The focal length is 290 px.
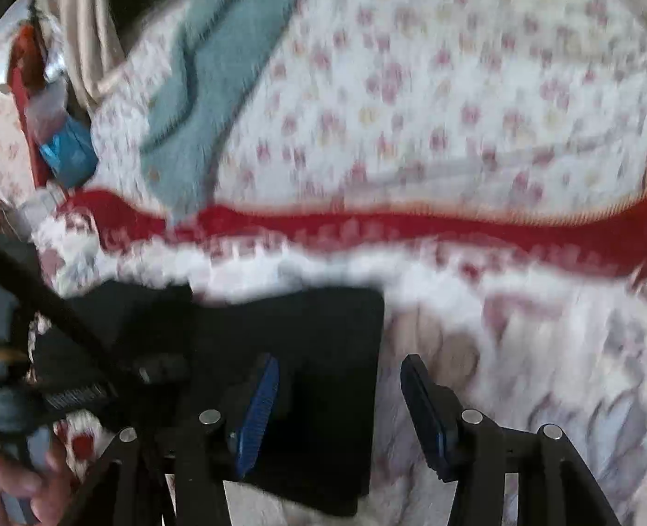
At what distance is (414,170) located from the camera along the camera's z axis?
0.351 metres

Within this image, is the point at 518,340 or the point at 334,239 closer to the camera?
the point at 518,340

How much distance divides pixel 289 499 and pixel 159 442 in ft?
0.303

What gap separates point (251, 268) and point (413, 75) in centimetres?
34.7

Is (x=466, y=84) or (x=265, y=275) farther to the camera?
(x=466, y=84)

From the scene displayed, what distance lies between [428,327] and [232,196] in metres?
0.404

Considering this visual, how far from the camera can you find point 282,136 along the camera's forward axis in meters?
0.414

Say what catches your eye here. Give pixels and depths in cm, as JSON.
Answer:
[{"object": "pants", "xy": [323, 358], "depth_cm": 16.6}]

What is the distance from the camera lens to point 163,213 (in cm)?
55.0

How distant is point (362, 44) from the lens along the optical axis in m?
0.346

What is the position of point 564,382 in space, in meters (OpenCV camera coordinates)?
(0.158, 0.074, 0.125)

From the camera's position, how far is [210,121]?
1.416 feet

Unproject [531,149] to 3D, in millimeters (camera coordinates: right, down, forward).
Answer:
(268, -156, 282)

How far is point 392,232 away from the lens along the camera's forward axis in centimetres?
30.9

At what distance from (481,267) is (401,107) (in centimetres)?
24.8

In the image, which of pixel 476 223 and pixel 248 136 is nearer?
pixel 476 223

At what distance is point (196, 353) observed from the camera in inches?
7.52

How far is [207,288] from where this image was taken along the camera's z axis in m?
0.277
